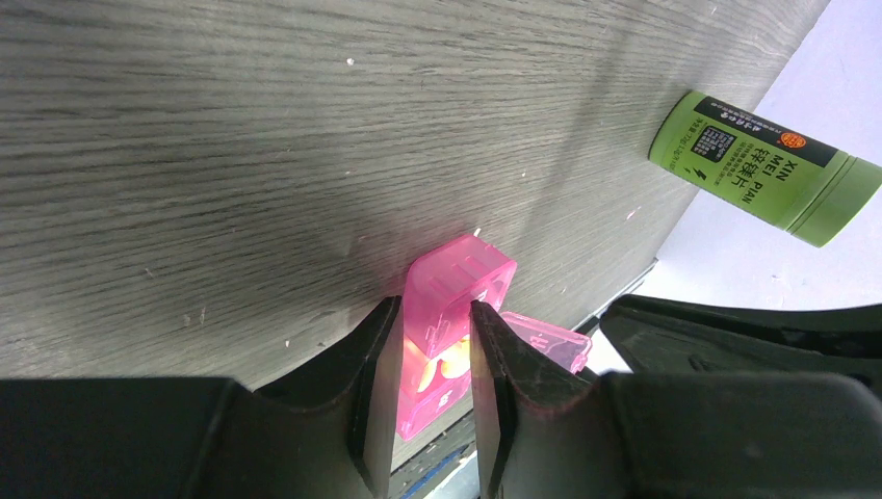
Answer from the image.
Question: How much reach is still needed along the approach axis to get level with the cap near (855, 182)?
Answer: roughly 3.3 inches

Question: closer to the fingers: the green cylindrical bottle near (779, 174) or the pink box near (562, 343)
Answer: the pink box

Question: Tell me whether the cap near (855, 182) is left or right of the end effector.
Answer: right

